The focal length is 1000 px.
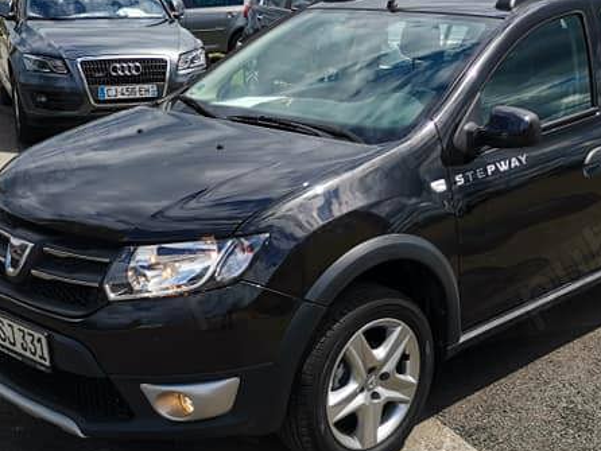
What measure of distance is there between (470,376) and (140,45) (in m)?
6.17

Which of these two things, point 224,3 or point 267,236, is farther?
point 224,3

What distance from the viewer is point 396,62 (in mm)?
4142

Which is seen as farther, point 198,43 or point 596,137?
point 198,43

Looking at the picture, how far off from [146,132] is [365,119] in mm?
947

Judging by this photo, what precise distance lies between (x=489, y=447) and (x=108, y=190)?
1688 millimetres

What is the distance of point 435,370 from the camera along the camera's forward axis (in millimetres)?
4386

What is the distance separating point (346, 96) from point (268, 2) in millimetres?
11733

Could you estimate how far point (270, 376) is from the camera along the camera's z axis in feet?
10.6

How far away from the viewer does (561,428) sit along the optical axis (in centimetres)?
385

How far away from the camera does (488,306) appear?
154 inches

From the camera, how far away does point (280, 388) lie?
3.27m

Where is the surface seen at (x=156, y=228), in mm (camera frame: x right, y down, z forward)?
(-454, 8, 3256)

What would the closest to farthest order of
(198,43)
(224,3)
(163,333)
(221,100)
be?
(163,333) → (221,100) → (198,43) → (224,3)

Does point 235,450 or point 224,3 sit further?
point 224,3

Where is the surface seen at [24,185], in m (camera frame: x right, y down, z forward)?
(-1.01, -0.15, 3.80)

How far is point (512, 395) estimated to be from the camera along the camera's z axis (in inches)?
165

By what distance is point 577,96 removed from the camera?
4290mm

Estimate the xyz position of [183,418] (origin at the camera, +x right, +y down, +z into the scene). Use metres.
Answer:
(-0.37, 0.61, 3.24)

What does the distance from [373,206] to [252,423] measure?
0.83 metres

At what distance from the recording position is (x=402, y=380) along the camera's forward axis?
3.64 meters

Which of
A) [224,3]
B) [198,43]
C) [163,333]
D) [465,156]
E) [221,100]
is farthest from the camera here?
[224,3]

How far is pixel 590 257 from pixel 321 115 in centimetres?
141
